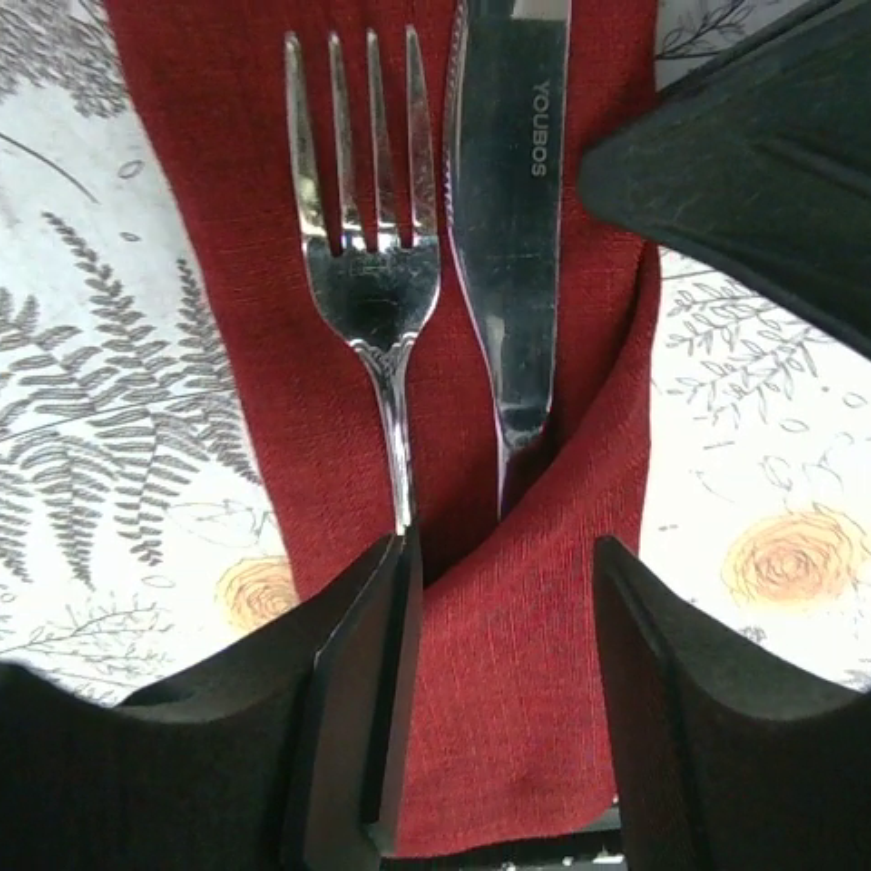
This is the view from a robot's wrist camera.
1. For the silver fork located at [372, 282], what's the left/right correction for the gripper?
Left: 3 cm
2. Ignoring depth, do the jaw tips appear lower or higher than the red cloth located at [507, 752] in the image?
Higher
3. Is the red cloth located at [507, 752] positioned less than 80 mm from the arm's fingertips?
No
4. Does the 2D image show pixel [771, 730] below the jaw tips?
Yes
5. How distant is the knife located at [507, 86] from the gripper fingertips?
8 cm
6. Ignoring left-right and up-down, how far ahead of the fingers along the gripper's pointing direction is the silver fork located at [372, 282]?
5 cm
